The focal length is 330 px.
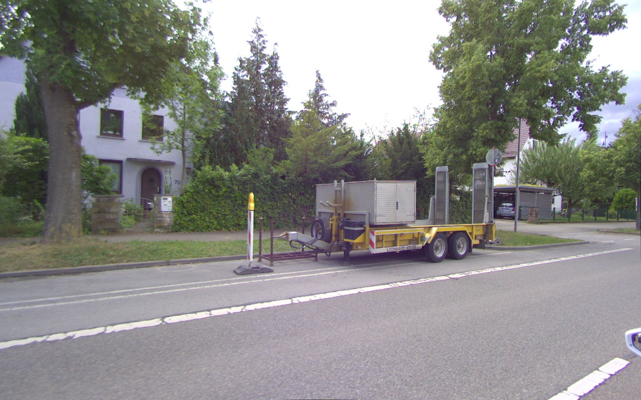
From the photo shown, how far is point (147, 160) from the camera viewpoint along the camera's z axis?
17.9m

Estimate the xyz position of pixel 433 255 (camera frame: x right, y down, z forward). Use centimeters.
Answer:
(294, 136, 871)

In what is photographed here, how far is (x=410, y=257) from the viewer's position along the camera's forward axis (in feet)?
30.0

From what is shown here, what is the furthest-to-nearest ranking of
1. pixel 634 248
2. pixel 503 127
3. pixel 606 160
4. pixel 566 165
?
pixel 566 165
pixel 606 160
pixel 503 127
pixel 634 248

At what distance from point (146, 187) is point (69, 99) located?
37.1 feet

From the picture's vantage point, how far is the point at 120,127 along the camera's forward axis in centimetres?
1733

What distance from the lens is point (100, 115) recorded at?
17.2 meters

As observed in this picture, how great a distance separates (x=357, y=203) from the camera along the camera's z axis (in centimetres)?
799

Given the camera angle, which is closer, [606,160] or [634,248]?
[634,248]

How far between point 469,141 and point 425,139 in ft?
11.3

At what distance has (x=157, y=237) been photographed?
33.3 ft

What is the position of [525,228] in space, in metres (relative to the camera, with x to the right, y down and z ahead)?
(11.83, 1.44, 19.15)

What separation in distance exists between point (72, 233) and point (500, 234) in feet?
50.1

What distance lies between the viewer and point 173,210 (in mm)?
11828

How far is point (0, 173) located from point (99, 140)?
25.7 feet

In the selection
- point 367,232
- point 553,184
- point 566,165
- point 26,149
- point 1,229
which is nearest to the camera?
point 367,232

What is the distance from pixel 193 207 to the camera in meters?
12.2

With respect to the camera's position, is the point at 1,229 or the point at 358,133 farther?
the point at 358,133

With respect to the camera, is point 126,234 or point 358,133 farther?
point 358,133

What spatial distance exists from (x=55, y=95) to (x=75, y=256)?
350 centimetres

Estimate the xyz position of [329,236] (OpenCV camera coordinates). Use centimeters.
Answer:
(17, 90, 889)

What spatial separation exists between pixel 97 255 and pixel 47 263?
857 millimetres

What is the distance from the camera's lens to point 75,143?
7.70 metres
